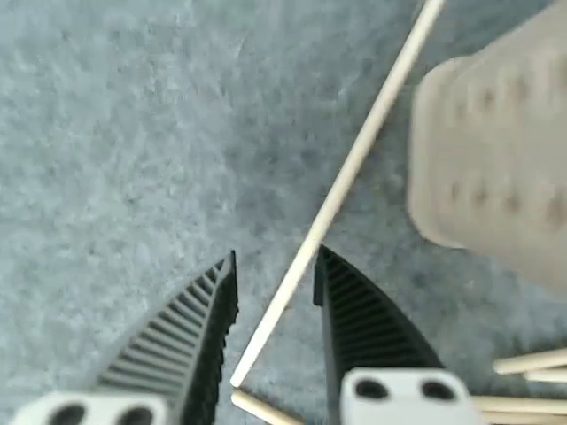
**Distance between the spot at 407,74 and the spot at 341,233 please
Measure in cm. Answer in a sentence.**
Going straight from the spot at 407,74 to the spot at 341,233 covers 6.6cm.

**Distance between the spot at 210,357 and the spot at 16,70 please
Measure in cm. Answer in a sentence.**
Going straight from the spot at 210,357 to the spot at 16,70 covers 13.9cm.

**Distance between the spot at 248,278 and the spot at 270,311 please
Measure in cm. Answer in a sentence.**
Going straight from the spot at 248,278 to the spot at 270,311 covers 1.6cm.

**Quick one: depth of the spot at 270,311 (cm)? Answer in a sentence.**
Relative to the camera, the spot at 270,311 sits at a depth of 16.5cm.

